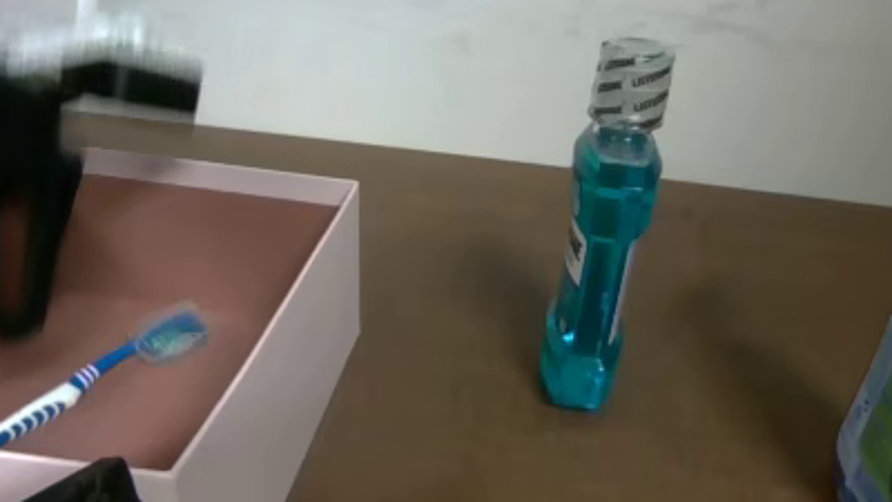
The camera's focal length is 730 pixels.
Question: If the image were mirrored left to right before planning, on which side, left or right, would the blue bottle at 614,152 appear?
Answer: Left.

Question: If an object at the centre and the blue bottle at 614,152 were listed from right to left, would the blue bottle at 614,152 be listed after or before the centre object?
Answer: Before.

